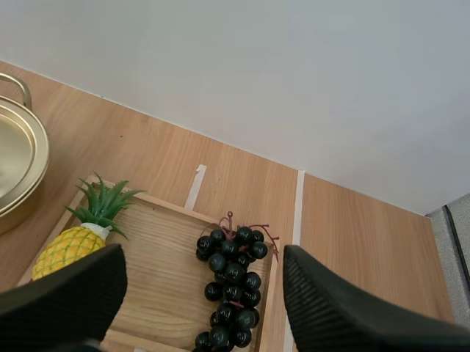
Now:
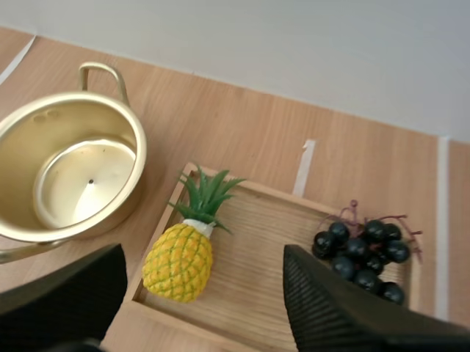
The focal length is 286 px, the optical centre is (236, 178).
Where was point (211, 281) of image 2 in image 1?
hidden
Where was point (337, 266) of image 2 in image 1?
[213, 261]
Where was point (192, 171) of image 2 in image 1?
[93, 183]
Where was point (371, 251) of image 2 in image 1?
[240, 251]
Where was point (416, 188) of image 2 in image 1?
[280, 207]
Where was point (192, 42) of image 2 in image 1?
[104, 70]
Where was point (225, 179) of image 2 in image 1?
[124, 189]
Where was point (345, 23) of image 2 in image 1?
[229, 78]
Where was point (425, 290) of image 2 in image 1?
[281, 283]
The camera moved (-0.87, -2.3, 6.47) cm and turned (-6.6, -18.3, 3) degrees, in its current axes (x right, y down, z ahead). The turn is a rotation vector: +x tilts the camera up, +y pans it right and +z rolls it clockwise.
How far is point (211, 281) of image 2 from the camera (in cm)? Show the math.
In image 1: hidden, so can't triangulate
Estimated depth ≈ 28.5 cm
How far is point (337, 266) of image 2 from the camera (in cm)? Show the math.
In image 1: (213, 261)
Lens distortion: small
With the camera's turn undone = (213, 261) rotated by (6.6, 18.3, -3) degrees = (309, 226)
Parallax in y = 226 - 266 = -40 px
Pixels from centre = 226 - 178 = 48 px
Depth = (focal length · move down - pixels from centre · move ahead) / parallax = (286 · (-2.3) - 48 · 6.47) / (-40) = (-657.8 - 310.56) / (-40) = -968.36 / (-40) = 24.2 cm
